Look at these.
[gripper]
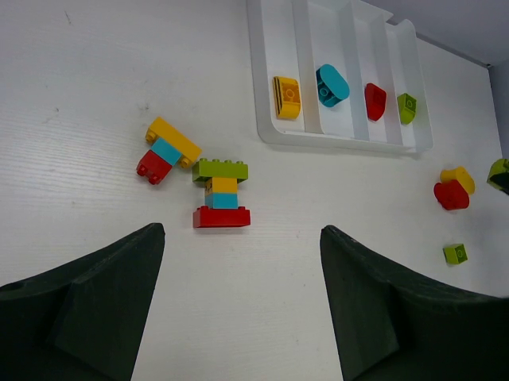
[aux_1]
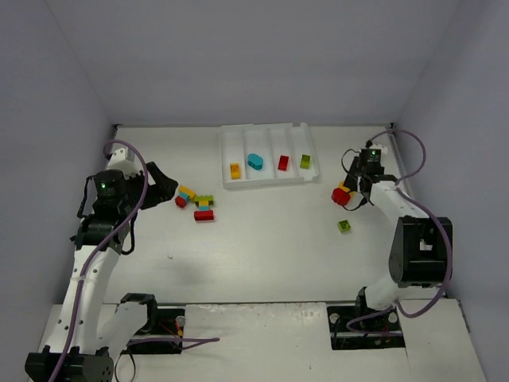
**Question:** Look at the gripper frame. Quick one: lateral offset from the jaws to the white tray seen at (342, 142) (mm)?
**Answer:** 142 mm to the right

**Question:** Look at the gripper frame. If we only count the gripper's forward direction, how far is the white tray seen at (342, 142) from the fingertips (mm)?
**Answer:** 279 mm

